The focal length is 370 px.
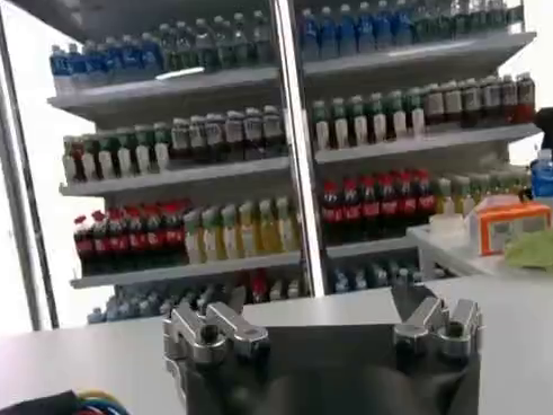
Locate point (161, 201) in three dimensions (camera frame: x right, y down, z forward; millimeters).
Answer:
(-537, -28, 1815)

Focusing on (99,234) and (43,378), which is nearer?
(43,378)

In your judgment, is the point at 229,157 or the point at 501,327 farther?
the point at 229,157

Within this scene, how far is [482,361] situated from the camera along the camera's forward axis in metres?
0.369

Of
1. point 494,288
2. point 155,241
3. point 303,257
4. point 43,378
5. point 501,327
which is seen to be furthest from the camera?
point 155,241

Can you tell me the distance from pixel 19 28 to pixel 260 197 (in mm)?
1621

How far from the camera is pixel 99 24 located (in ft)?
5.630

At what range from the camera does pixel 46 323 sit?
7.252 ft

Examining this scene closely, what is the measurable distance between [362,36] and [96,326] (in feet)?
4.304

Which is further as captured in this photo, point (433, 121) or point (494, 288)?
point (433, 121)

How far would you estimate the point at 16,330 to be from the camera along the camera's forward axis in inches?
89.20

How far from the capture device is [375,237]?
54.11 inches

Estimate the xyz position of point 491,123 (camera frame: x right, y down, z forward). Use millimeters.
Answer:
(842, -329, 1388)

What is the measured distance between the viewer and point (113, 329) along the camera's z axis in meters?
0.643

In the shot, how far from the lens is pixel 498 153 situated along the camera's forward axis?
5.435ft

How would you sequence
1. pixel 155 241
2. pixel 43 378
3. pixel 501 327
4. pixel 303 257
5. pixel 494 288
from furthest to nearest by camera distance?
pixel 155 241
pixel 303 257
pixel 494 288
pixel 43 378
pixel 501 327

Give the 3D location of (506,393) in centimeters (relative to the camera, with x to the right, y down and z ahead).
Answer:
(20.8, 16.8, 31.4)

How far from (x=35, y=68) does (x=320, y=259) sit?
1.914m

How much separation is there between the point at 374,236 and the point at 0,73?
2158mm

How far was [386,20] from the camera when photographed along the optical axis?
1401 millimetres

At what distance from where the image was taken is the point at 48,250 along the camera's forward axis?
2187 millimetres

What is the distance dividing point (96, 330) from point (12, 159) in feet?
6.399

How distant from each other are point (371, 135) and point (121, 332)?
3.651 ft
